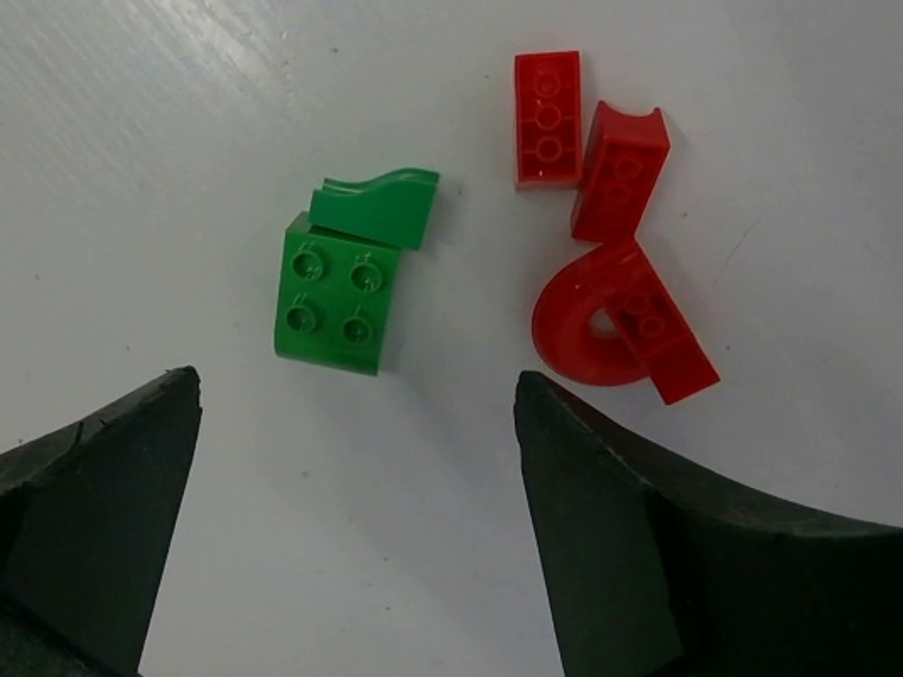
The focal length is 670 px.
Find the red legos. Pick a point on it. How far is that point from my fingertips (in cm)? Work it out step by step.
Where the fingertips would meet: at (354, 384), depth ≈ 14.9 cm
Red legos: at (618, 173), depth ≈ 16.4 cm
Forward = object depth - fingertip depth = 16.4 - 14.9 = 1.5 cm
Right of the fingertips ≈ 6.5 cm
Down from the fingertips ≈ -5.0 cm
Total distance = √(forward² + right² + down²) = √(1.5² + 6.5² + (-5.0)²) = 8.3 cm
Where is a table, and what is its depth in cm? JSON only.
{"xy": [78, 103], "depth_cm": 19.1}
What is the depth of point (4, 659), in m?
0.075
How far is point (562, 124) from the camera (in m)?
0.165
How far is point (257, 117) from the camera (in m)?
0.186
